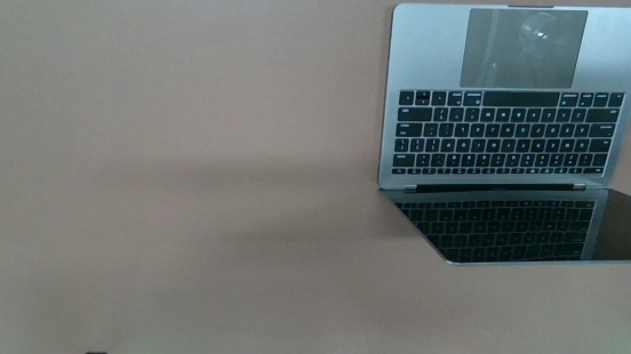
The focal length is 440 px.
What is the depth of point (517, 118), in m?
0.522
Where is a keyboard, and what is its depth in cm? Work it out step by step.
Position in the image: (449, 131)
Endpoints: (507, 173), (508, 91)
Apparent size = √((508 − 507)² + (173 − 91)²) = 82 px
Actual size ≈ 10.0 cm
Depth = focal length × actual size / apparent size = 440 × 10.0 / 82 = 53.7 cm
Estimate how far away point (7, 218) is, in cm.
52.8
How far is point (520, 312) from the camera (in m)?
0.619
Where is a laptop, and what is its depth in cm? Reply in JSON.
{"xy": [508, 101], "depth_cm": 51.5}
